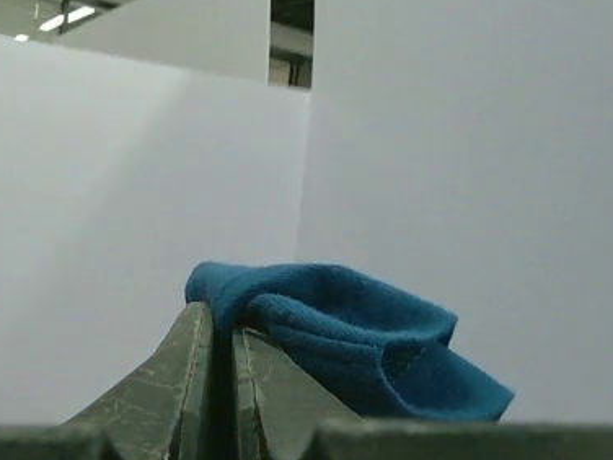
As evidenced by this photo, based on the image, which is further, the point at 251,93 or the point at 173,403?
the point at 251,93

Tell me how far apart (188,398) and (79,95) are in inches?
30.65

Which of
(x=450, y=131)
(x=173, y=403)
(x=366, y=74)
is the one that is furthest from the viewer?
(x=366, y=74)

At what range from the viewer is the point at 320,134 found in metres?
1.001

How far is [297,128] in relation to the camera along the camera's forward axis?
1024 millimetres

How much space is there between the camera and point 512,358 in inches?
29.27

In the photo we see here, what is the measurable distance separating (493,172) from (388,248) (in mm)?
186

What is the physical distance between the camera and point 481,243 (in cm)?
77.6

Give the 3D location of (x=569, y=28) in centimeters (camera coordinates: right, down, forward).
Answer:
(26.7, -20.5, 68.8)

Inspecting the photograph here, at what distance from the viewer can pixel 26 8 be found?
436.4 cm

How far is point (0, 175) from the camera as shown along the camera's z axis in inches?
29.16

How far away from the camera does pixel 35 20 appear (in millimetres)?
4403

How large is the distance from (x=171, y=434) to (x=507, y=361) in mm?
727

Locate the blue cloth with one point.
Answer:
(343, 335)

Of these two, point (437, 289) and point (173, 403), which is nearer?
point (173, 403)

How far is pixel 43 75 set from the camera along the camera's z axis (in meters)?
0.760

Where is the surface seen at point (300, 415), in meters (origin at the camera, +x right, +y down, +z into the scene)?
(-0.001, 0.024, 0.084)

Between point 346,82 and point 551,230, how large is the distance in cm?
38.4
